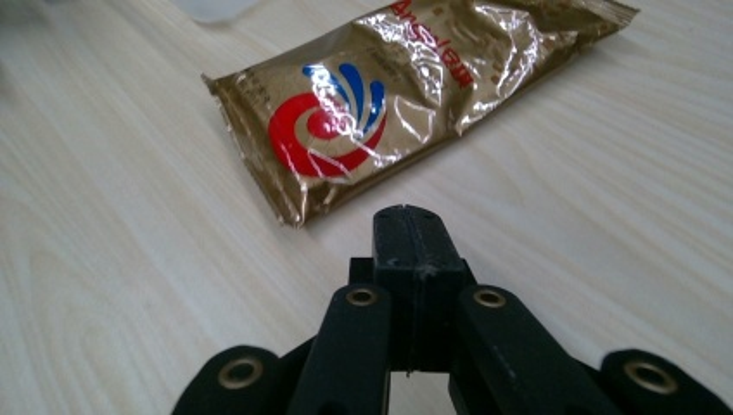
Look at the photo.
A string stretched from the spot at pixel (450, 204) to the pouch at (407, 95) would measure 5.5cm.
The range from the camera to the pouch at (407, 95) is 17.6cm.
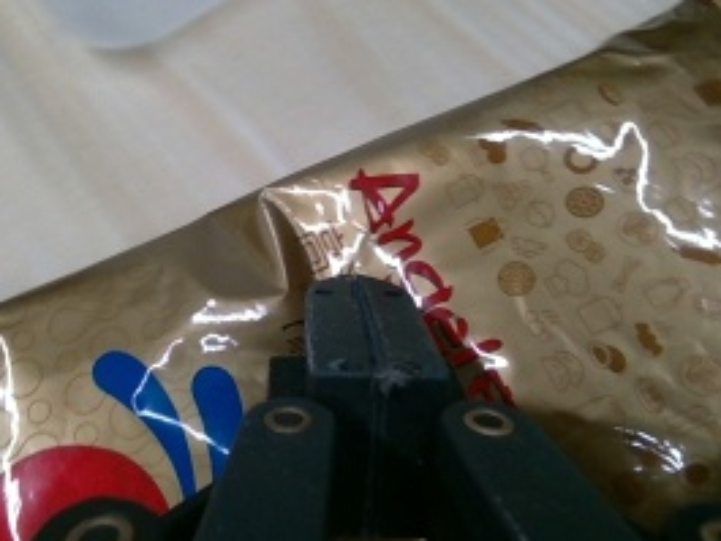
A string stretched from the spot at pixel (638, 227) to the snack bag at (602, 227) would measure 0.6cm.
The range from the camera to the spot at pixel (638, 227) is 10.5cm.
